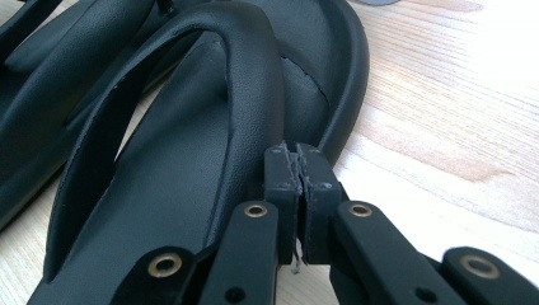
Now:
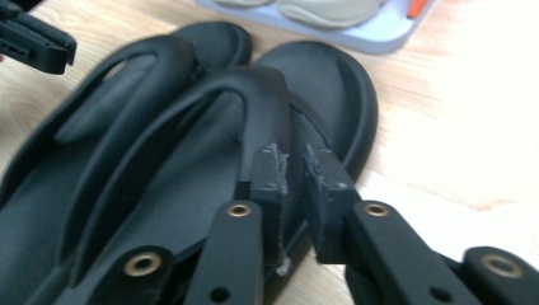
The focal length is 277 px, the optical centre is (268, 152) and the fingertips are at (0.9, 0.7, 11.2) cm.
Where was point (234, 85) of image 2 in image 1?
[211, 23]
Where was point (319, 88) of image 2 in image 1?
[302, 28]
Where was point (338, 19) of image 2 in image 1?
out of view
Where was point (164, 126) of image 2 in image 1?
[130, 77]
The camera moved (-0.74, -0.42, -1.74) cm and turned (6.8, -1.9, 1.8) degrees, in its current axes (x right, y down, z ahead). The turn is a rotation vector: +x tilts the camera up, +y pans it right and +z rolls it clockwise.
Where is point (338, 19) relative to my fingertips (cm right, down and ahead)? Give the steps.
In image 1: out of view, so can't triangulate
Depth: about 20.7 cm
Right of the camera = (x - centre x) * depth / focal length = (338 - 268) * 20.7 / 277 = 5.2 cm
Down from the camera = (y - centre y) * depth / focal length = (19 - 152) * 20.7 / 277 = -9.9 cm
From the fingertips = (right, down, depth) - fingertips = (5.2, -9.9, 20.7) - (0.9, 0.7, 11.2) = (4.3, -10.6, 9.5) cm
Would the fingertips close on that exact spot? no
